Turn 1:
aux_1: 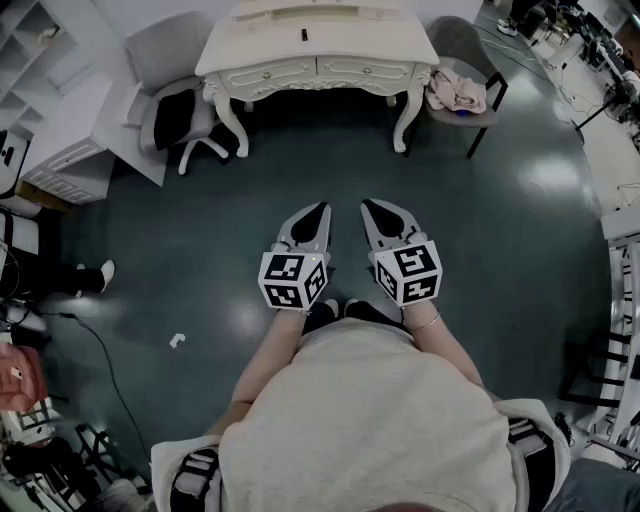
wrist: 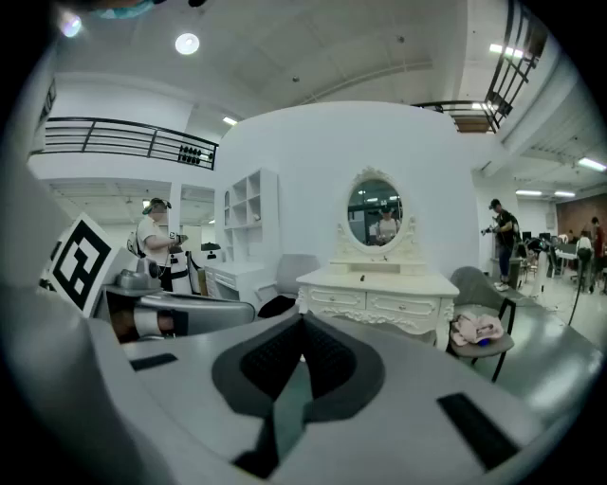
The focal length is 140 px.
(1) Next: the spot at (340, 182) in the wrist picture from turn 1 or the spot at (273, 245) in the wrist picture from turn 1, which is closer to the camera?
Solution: spot at (340, 182) in the wrist picture from turn 1
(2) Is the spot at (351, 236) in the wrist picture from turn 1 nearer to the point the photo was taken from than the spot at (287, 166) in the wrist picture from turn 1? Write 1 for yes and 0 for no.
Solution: 1
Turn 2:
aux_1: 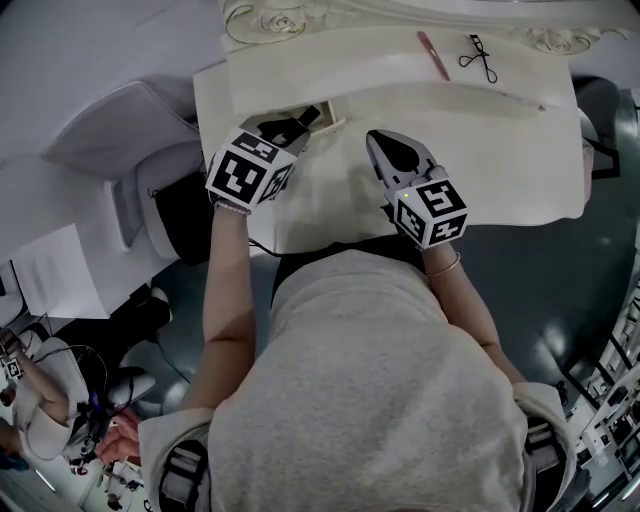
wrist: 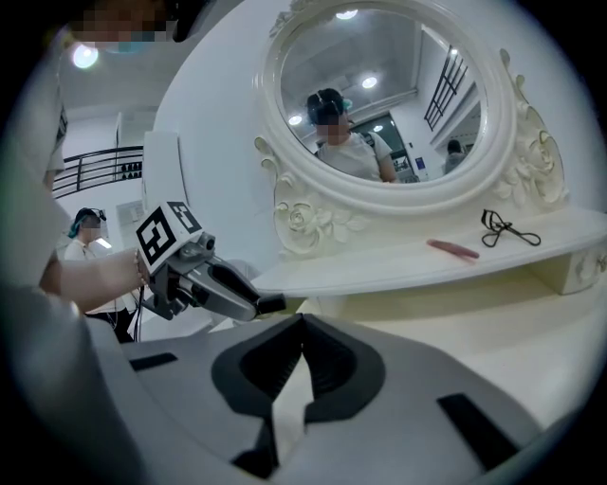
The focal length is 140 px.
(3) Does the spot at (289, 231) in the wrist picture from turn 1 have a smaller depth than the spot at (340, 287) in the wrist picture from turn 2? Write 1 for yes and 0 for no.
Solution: 0
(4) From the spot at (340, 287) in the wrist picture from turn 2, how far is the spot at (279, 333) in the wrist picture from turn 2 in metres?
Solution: 0.11
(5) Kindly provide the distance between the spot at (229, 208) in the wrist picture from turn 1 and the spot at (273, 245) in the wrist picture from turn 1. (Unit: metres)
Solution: 1.00
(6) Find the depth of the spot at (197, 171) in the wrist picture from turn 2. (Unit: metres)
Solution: 0.60
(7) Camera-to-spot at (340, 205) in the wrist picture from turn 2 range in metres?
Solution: 0.26
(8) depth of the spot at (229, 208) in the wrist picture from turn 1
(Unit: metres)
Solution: 1.95
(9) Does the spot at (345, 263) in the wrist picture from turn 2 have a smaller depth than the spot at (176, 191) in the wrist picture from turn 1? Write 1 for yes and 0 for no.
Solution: 1
